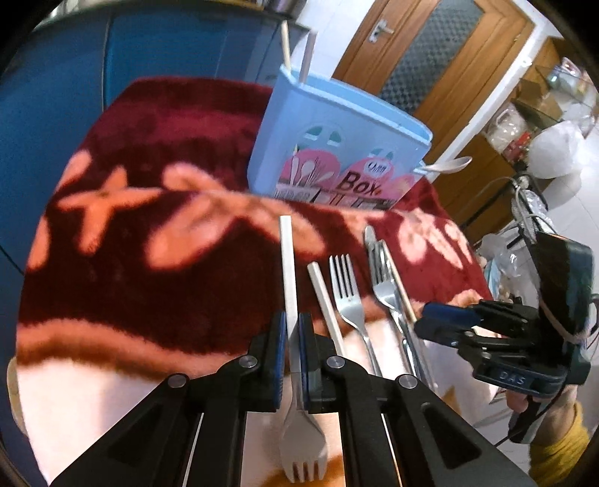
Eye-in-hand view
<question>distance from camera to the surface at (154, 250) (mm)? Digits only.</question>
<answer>137</answer>
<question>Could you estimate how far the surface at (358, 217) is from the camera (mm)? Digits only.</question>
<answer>235</answer>
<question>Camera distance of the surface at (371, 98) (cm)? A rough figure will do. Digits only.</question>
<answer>19</answer>
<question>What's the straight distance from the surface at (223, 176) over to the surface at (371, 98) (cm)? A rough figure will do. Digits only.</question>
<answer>17</answer>
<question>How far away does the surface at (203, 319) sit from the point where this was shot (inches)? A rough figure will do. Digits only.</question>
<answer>5</answer>
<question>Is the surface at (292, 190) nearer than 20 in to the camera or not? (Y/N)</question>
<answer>Y</answer>
